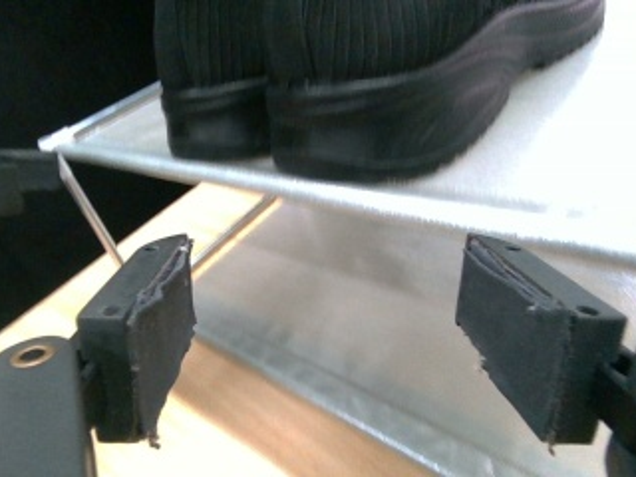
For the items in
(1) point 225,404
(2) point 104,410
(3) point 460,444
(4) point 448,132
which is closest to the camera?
(2) point 104,410

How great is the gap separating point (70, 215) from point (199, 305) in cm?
96.5

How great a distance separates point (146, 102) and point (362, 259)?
25.0 cm

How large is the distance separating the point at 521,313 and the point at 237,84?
165mm

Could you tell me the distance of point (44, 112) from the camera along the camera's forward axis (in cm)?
110.7

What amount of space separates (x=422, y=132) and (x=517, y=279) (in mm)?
105

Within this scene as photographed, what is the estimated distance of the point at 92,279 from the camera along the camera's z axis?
545 millimetres

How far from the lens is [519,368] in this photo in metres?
0.082

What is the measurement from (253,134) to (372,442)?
21.3 cm

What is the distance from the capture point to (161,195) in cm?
144.8

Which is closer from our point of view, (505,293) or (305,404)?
(505,293)

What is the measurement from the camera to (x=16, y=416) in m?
0.051

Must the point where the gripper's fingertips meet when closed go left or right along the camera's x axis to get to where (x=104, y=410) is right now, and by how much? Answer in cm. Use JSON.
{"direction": "left", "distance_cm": 3.6}

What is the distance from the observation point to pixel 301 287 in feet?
1.392

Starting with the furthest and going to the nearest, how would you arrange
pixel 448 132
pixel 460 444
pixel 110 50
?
pixel 110 50 → pixel 460 444 → pixel 448 132

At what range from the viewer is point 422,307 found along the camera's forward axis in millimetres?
366

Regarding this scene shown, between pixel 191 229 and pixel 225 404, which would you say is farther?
pixel 191 229

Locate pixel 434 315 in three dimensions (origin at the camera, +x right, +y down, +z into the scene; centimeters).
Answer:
(9.3, 6.2, 35.6)

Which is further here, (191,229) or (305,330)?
(191,229)

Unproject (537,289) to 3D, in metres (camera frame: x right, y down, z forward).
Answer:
(0.039, 0.009, 0.080)

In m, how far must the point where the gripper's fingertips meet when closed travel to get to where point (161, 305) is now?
0.047

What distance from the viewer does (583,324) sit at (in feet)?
0.229

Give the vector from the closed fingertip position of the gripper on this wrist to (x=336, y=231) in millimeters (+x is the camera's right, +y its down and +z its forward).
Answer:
(19, -14, 367)

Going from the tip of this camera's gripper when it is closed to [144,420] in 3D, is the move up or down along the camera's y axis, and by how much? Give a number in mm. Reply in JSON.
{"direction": "down", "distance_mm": 24}

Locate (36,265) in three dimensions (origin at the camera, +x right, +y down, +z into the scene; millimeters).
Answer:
(-791, 76, 1160)

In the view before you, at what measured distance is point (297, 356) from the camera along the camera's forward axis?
358 mm

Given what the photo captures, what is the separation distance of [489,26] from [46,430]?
0.195 m
